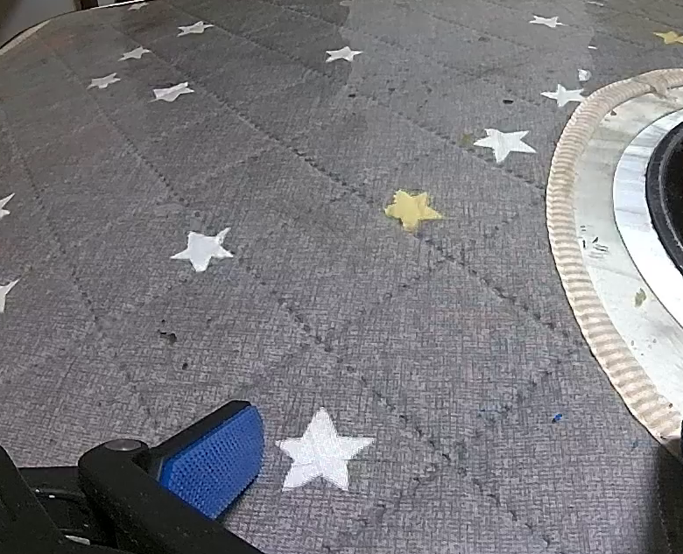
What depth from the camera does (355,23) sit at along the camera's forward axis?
1.427ft

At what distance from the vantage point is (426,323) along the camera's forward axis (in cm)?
19.4

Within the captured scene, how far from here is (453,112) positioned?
0.994 ft

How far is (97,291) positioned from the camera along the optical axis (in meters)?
0.226

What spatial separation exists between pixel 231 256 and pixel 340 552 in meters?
0.121

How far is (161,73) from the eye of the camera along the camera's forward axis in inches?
15.81

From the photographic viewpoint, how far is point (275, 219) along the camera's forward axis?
248 mm

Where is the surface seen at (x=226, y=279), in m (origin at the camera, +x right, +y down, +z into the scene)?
(-0.039, 0.001, 0.222)

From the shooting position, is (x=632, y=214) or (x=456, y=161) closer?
(x=632, y=214)

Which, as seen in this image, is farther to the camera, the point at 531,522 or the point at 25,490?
the point at 531,522

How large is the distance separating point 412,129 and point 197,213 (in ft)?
0.340

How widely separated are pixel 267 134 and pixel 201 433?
0.204 meters

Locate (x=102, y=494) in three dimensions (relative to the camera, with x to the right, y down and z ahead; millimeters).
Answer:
(-37, 32, 91)

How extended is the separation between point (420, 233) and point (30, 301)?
0.476 ft

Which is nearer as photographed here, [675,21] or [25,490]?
[25,490]

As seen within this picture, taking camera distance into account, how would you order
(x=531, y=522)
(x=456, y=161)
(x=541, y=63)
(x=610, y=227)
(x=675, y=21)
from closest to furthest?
(x=531, y=522)
(x=610, y=227)
(x=456, y=161)
(x=541, y=63)
(x=675, y=21)

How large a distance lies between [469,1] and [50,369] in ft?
1.295

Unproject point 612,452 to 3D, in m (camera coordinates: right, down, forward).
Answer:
(0.065, 0.043, 0.149)

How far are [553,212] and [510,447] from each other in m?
0.107

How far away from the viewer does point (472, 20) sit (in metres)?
0.417

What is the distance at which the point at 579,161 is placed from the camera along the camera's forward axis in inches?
10.11

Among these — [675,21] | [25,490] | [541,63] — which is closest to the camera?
[25,490]

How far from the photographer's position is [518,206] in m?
0.237
